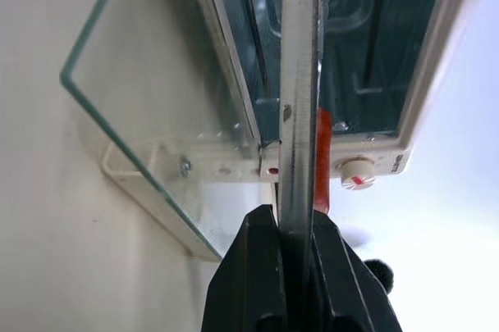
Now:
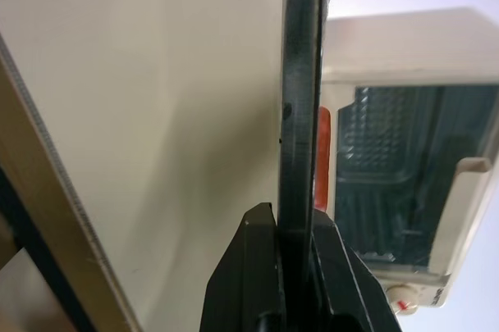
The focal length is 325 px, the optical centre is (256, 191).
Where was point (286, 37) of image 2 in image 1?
moved
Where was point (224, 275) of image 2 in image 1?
on the gripper
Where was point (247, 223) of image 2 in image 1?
on the gripper
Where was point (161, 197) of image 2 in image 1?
out of view
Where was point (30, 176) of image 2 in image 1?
out of view
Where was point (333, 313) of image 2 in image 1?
on the gripper
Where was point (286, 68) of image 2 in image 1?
moved
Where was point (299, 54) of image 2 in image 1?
moved
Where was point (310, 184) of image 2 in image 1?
on the gripper
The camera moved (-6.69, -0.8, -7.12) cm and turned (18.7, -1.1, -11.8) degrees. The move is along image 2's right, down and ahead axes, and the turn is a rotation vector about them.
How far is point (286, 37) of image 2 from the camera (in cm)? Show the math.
Match in image 1: it moved, so can't triangulate
Depth by eye ≈ 6.2 cm
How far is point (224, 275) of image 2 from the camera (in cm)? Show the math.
Match in image 1: it moves with the camera, so can't triangulate
Depth by eye ≈ 6.8 cm
